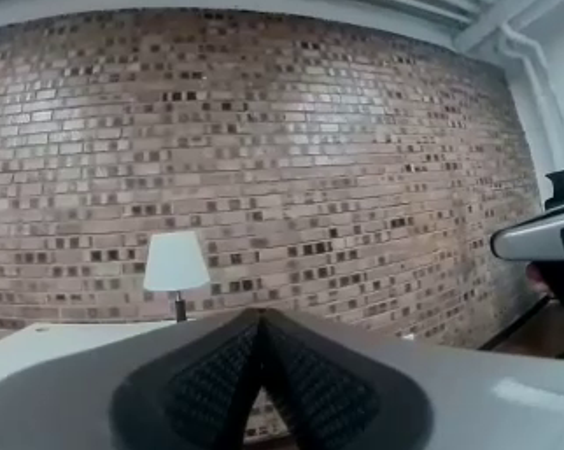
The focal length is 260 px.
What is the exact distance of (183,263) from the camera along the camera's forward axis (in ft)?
2.553

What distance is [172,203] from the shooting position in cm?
107.2

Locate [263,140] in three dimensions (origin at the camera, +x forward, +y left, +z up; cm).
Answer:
(121.5, 8.5, 40.2)

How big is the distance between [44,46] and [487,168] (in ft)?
10.008

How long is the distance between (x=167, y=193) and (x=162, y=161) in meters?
0.146

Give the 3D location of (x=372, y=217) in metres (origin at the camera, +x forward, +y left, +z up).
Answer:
(1.381, -0.478, 0.030)

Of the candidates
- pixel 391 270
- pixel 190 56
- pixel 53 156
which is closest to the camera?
pixel 53 156

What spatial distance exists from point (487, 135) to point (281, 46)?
1.825 metres

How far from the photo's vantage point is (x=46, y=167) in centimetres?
89.1

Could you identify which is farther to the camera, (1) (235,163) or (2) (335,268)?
(2) (335,268)

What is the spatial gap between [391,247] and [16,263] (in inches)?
71.84

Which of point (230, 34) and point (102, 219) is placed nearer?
point (102, 219)

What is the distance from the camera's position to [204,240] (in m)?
1.109

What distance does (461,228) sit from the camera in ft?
5.291

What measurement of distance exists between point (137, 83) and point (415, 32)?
2.079 metres

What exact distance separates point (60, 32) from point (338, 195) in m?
1.757

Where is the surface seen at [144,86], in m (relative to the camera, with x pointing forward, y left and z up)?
(1.040, 0.655, 0.648)

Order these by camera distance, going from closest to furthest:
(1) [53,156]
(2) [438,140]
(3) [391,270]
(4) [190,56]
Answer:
(1) [53,156]
(4) [190,56]
(3) [391,270]
(2) [438,140]

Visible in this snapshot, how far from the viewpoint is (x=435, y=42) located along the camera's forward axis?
1.724 meters

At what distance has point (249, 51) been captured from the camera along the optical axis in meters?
1.217

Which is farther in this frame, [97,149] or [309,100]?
[309,100]

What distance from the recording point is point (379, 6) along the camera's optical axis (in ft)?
5.099

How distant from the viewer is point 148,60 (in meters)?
1.045
